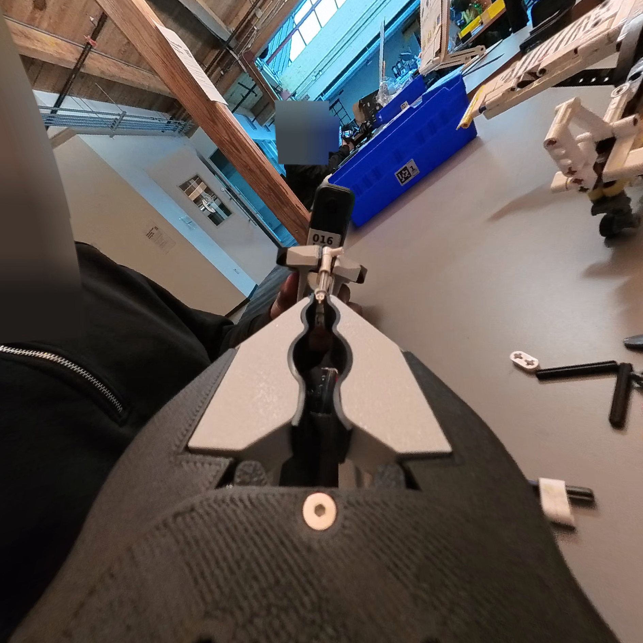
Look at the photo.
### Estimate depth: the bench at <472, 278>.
24.0 cm

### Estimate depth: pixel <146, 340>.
31.4 cm

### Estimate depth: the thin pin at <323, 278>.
17.1 cm

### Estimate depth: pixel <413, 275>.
30.8 cm

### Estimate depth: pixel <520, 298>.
19.2 cm

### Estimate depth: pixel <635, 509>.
9.7 cm

